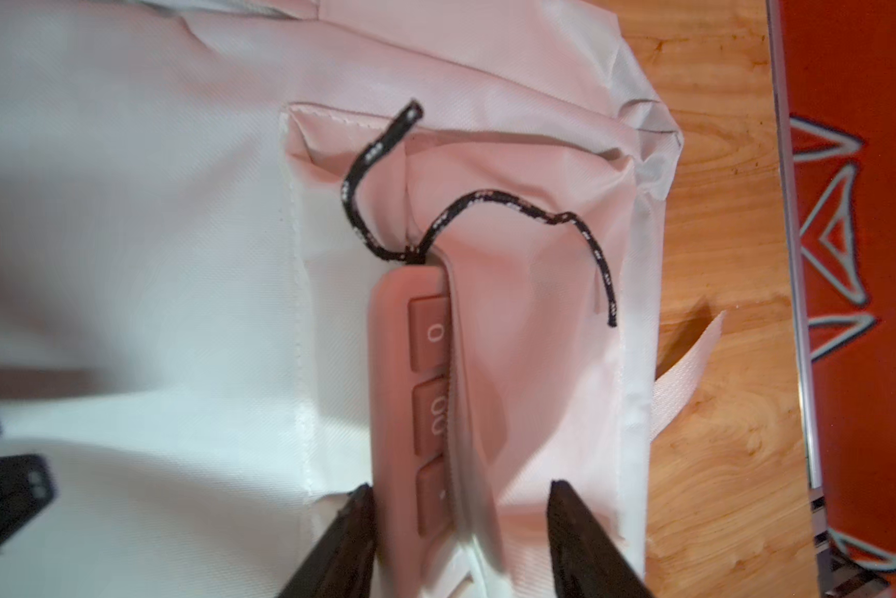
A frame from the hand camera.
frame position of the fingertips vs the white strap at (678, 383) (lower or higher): Lower.
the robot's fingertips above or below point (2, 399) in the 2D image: Below.
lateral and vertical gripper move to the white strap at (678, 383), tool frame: Right: 5.7 in / down: 2.5 in.
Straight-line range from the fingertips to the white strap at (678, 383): 7.8 in.
